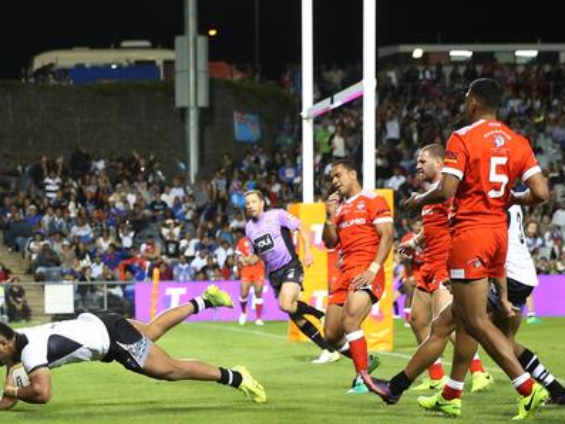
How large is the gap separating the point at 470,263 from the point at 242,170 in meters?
30.9

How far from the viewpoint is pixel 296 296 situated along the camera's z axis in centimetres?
1635

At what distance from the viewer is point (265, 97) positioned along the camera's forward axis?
150 ft

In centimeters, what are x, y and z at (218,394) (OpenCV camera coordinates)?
(-57, 162, 1246)

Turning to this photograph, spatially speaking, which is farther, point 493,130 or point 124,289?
point 124,289

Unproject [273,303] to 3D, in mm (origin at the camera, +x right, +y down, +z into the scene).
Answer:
(-191, 2061, 31587)

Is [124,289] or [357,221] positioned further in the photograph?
[124,289]

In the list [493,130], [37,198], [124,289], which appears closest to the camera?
[493,130]

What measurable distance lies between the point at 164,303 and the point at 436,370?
60.7 feet

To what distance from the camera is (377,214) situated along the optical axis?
13.9 metres

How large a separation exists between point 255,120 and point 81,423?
114 ft

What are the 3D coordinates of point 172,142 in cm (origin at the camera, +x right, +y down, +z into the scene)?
(-339, -214, 4353)

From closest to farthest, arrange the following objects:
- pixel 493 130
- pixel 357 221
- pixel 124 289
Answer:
pixel 493 130, pixel 357 221, pixel 124 289

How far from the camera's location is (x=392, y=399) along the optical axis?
36.2 feet

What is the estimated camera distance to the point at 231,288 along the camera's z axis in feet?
103

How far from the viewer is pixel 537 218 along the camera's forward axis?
36198 mm

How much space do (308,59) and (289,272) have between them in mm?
5185

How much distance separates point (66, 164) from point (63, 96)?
3088 mm

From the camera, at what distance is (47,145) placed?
141 feet

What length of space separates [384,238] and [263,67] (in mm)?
52965

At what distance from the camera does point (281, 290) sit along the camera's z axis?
654 inches

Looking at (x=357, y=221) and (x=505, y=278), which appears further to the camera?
(x=357, y=221)

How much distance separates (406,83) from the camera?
4540 cm
